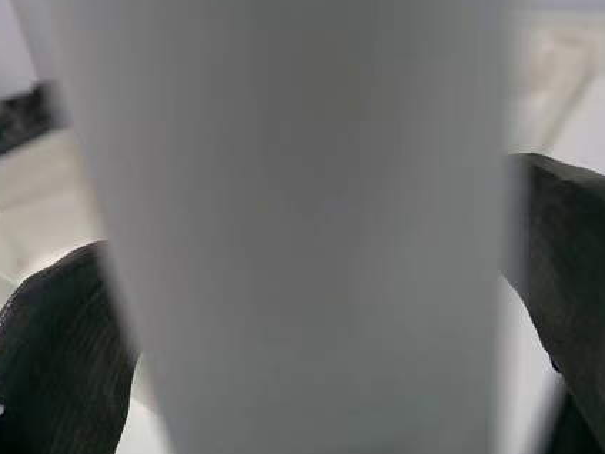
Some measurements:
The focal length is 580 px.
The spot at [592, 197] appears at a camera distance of 3 inches.
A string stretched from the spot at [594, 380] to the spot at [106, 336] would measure 2 inches.
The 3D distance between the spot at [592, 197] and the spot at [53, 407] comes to 3 inches.
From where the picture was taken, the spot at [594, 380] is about 3 inches away.
